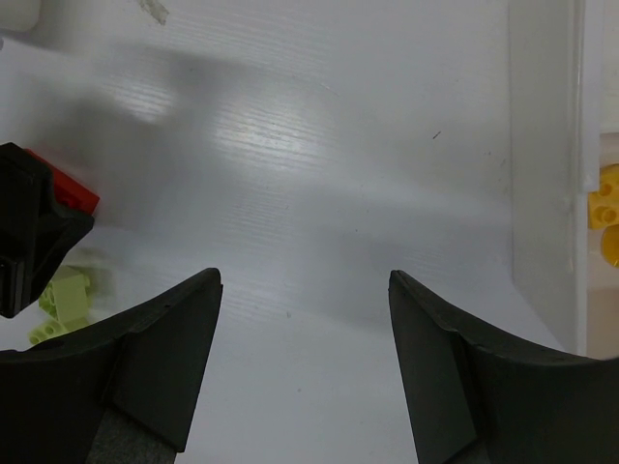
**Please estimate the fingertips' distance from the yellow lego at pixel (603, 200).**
190 mm.

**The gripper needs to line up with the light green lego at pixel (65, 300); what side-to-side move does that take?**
169 mm left.

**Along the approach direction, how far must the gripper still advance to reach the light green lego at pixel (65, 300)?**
47 mm.

